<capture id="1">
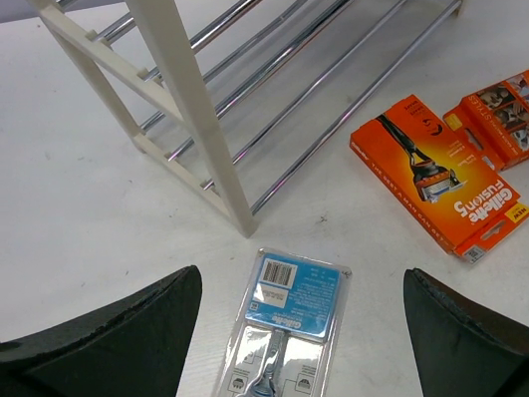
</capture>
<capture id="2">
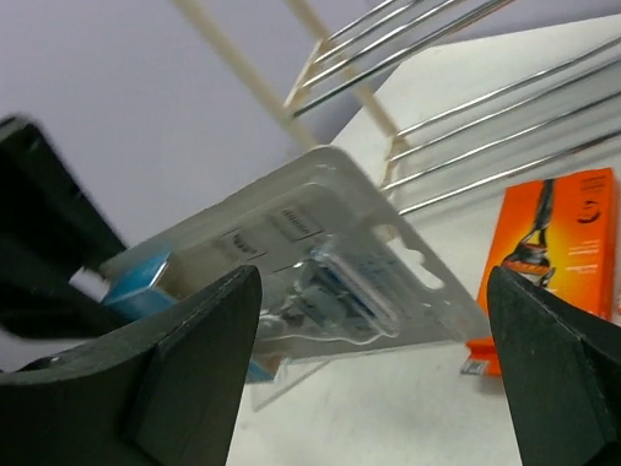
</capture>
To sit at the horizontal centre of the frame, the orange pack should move left.
